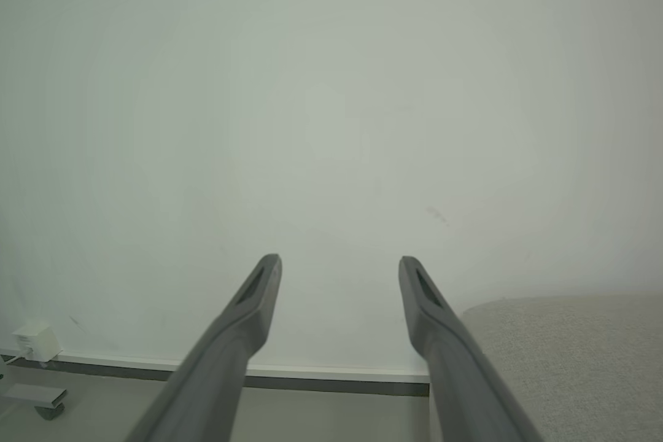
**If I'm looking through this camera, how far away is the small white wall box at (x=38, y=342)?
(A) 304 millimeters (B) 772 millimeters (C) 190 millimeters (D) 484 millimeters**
B

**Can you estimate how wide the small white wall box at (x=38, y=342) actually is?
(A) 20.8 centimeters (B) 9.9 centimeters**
B

